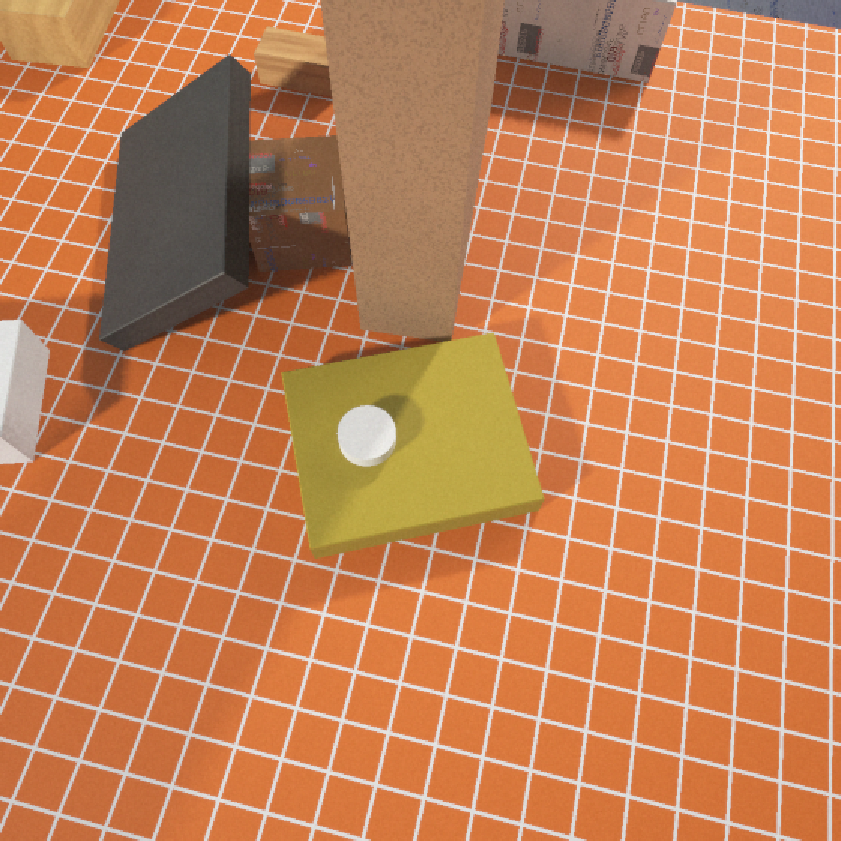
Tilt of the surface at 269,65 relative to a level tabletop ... 90 deg
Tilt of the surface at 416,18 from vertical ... 0 deg
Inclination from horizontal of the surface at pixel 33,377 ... 90 deg
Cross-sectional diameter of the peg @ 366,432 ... 0.02 m
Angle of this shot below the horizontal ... 66 deg
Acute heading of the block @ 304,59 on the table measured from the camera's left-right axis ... 14 deg
